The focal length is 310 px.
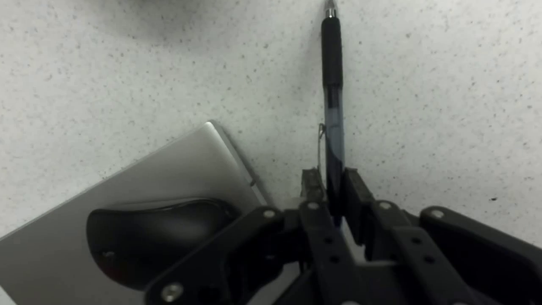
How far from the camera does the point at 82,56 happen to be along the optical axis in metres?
0.21

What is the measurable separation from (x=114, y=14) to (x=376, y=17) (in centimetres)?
16.8

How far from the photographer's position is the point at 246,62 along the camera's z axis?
0.671 feet

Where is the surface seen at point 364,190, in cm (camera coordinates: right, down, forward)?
(4.3, 1.7, 14.6)

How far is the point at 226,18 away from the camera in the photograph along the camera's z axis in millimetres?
198

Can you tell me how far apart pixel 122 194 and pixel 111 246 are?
3.5 centimetres

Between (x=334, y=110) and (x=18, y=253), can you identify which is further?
(x=18, y=253)

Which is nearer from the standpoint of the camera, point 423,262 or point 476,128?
point 423,262

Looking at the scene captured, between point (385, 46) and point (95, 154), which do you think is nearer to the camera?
point (385, 46)

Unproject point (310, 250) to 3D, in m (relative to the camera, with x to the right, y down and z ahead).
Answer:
(0.011, 0.029, 0.095)

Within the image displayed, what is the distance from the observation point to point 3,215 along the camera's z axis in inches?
10.15

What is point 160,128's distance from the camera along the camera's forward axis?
223 millimetres

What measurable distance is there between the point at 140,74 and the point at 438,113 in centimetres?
20.1

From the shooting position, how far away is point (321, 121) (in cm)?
21.0

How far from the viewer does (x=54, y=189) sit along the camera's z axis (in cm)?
24.6

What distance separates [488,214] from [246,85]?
0.621 feet

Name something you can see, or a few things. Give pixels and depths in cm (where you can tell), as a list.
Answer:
- dark sleeve (332, 51): 17.6 cm
- clip (321, 133)
- pen (334, 112): 17.3 cm

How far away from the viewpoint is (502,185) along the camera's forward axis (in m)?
0.21
